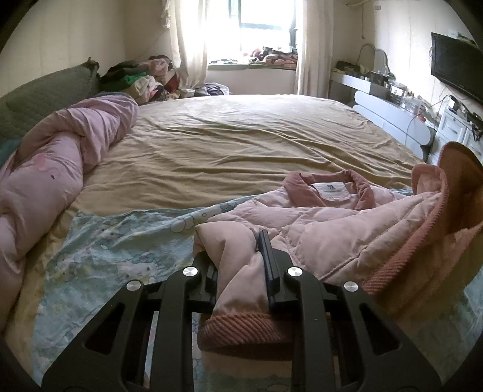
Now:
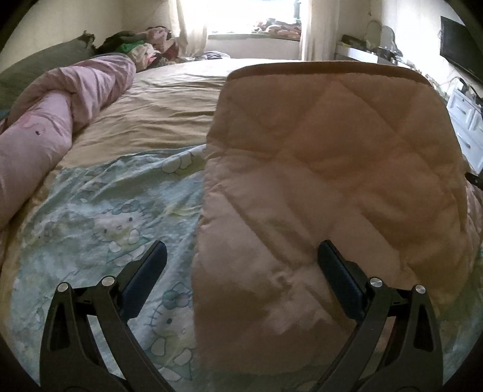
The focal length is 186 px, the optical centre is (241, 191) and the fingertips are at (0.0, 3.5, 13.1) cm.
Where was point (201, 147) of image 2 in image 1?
[201, 212]
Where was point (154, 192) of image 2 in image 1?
[165, 248]
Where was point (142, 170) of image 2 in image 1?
[154, 228]
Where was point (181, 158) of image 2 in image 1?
[185, 221]
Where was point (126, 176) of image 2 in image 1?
[141, 232]
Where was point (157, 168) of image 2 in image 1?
[166, 228]
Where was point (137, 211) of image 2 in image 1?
[152, 262]
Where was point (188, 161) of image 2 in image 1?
[191, 223]
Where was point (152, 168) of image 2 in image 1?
[163, 228]
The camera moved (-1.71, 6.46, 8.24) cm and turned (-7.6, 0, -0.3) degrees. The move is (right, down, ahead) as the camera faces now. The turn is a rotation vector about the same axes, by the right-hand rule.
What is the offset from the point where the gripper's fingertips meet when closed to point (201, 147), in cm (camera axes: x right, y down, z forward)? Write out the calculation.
Same point in image 1: (201, 212)
Lens distortion: small
With the camera's turn undone = (201, 212) rotated by (7.6, 0, 0.3) degrees = (201, 187)
Disparity in y = 187 − 147 = 40 px
Pixels from centre = 187 − 191 = -4 px
Depth = (focal length × move down − pixels from centre × move ahead) ÷ disparity = (186 × 6.46 − (-4) × 8.24) ÷ 40 = (1201.56 − (-32.96)) ÷ 40 = 1234.52 ÷ 40 = 30.9 cm
Right of the camera ≈ -6.8 cm
Down from the camera ≈ -7.6 cm
From the fingertips = (right, down, depth) − fingertips = (-6.8, -7.6, 30.9) − (0.0, 3.5, 13.1) = (-6.8, -11.1, 17.8) cm
If I closed now, would that point be between the fingertips? no
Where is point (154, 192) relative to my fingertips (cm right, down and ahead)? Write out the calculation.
Same point in image 1: (165, 248)
Lens distortion: too large to triangulate
Estimated depth ≈ 26.1 cm
Right of the camera ≈ -13.3 cm
Down from the camera ≈ 0.1 cm
From the fingertips = (right, down, depth) − fingertips = (-13.3, 0.1, 26.1) − (0.0, 3.5, 13.1) = (-13.3, -3.4, 13.0) cm
If I closed now, would that point be between the fingertips? no
